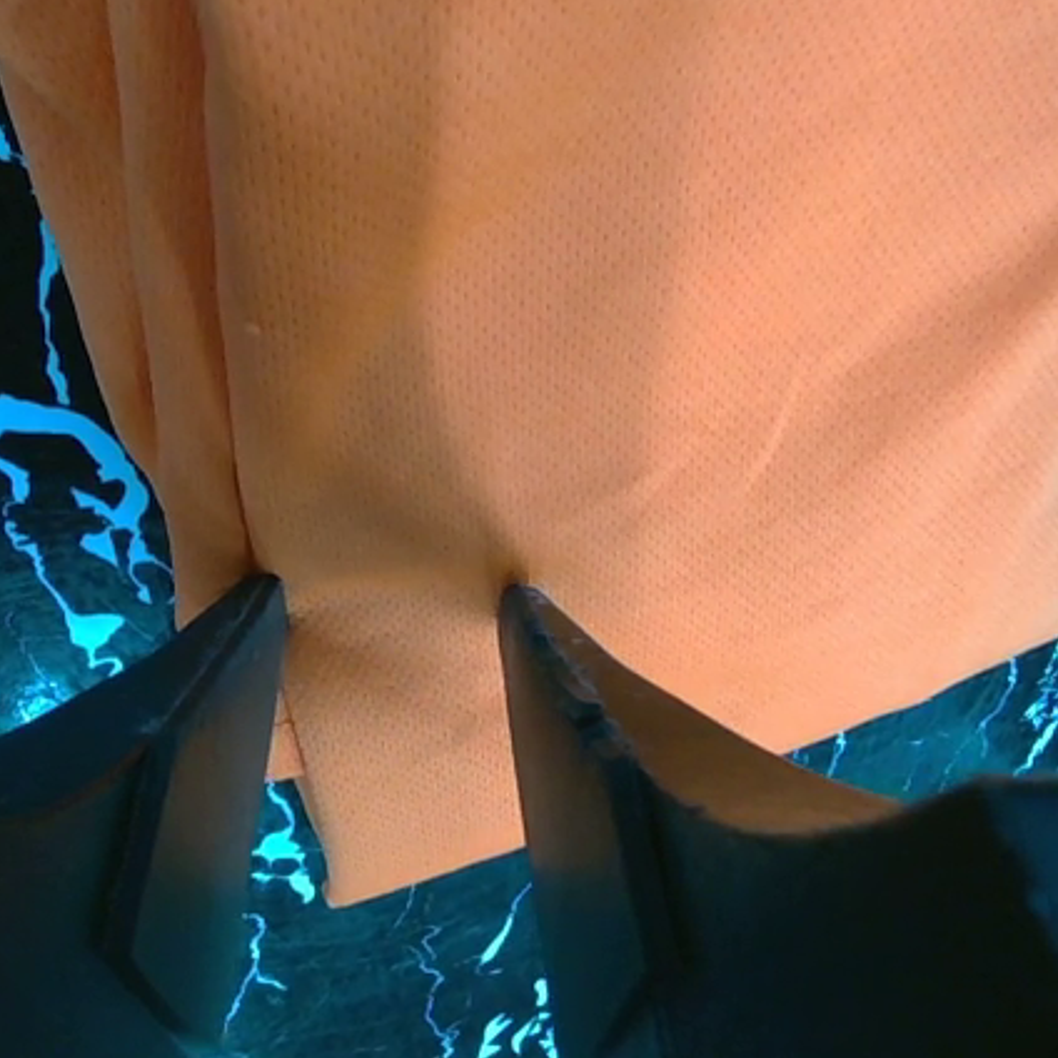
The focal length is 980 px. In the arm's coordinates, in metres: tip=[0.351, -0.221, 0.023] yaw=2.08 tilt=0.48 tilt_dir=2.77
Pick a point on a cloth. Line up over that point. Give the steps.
Cloth: at (684, 255)
Spot straight below the gripper: (385, 609)
Error right in the image: about 0.038 m
Error up in the image: about 0.054 m
Image right, in the arm's axes = (cos(yaw), sin(yaw)) = (cos(2.08), sin(2.08)) = (-0.487, 0.873)
Image up, in the arm's axes = (-sin(yaw), cos(yaw)) = (-0.873, -0.487)
Move = error right * image right + error up * image up = 0.038 * (-0.487, 0.873) + 0.054 * (-0.873, -0.487) = (-0.066, 0.007) m
Goal = tip + move = (0.351, -0.221) + (-0.066, 0.007) = (0.285, -0.214) m
Distance to move = sqrt((-0.066)^2 + 0.007^2) = 0.066 m
Already lined up (within 0.02 m)? 0.066 >= 0.02, so no
